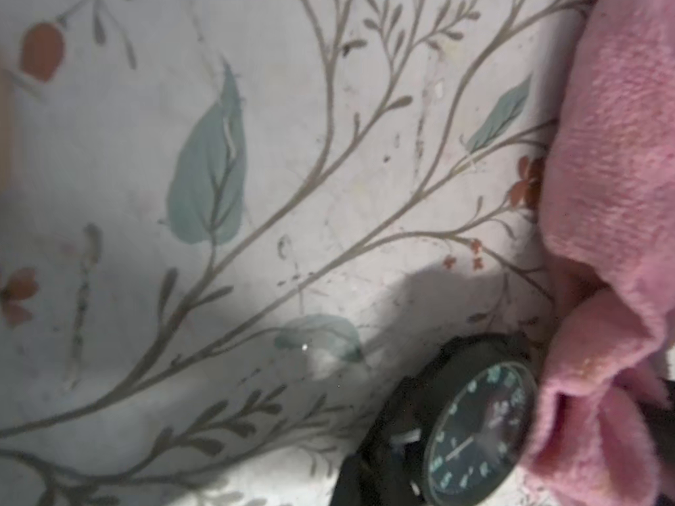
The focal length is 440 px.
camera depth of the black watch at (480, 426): 114 mm
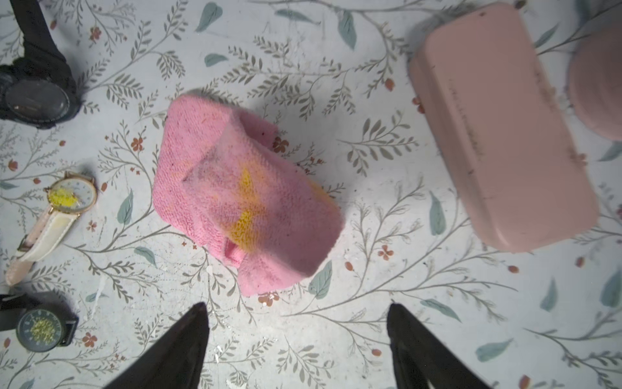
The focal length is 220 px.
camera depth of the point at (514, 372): 177 mm
